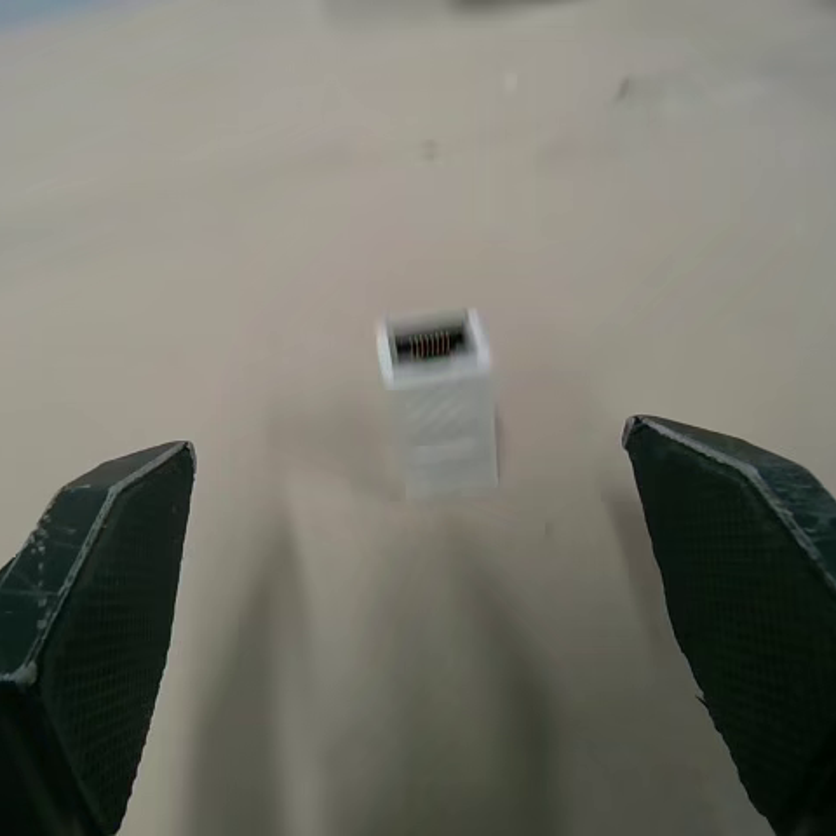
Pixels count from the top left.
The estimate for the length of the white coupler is 3.4 cm.
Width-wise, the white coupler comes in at 1.8 cm.
